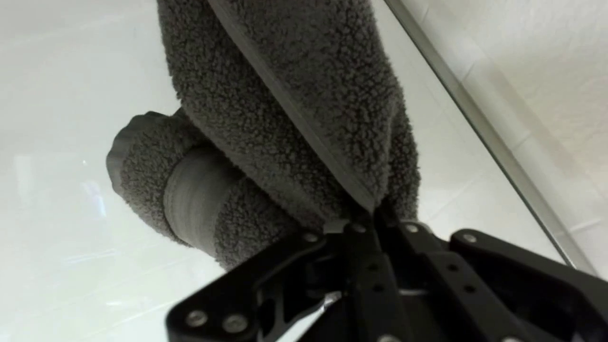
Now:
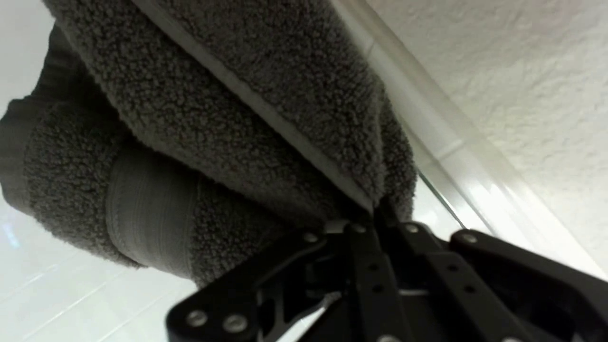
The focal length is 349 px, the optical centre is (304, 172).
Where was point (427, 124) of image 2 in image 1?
[505, 121]
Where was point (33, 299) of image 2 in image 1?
[156, 248]
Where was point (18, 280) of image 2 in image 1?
[150, 230]
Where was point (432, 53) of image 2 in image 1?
[514, 67]
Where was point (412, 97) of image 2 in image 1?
[495, 100]
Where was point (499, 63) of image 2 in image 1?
[560, 70]
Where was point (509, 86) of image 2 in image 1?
[566, 86]
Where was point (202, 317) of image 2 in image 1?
on the gripper
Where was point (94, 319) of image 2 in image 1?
[192, 278]
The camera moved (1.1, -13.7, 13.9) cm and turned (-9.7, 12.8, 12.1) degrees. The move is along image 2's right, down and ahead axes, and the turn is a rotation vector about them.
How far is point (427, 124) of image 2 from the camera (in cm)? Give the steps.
Match in image 1: (505, 121)
Lens distortion: small
Without the rotation = (505, 121) rotated by (9.7, -12.8, -12.1) degrees = (399, 35)
Parallax in y = 35 - 124 = -89 px
Pixels from centre = 35 - 172 = -137 px
Depth = (focal length · move down - pixels from centre · move ahead) / parallax = (349 · (-13.7) - (-137) · 13.9) / (-89) = (-4781.3 - (-1904.3)) / (-89) = -2877 / (-89) = 32.3 cm
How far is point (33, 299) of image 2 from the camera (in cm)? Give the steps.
Match in image 1: (156, 248)
Lens distortion: small
Without the rotation = (156, 248) rotated by (9.7, -12.8, -12.1) degrees = (76, 234)
Parallax in y = 234 - 299 = -65 px
Pixels from centre = 234 - 172 = 62 px
Depth = (focal length · move down - pixels from centre · move ahead) / parallax = (349 · (-13.7) - 62 · 13.9) / (-65) = (-4781.3 - 861.8) / (-65) = -5643.1 / (-65) = 86.8 cm
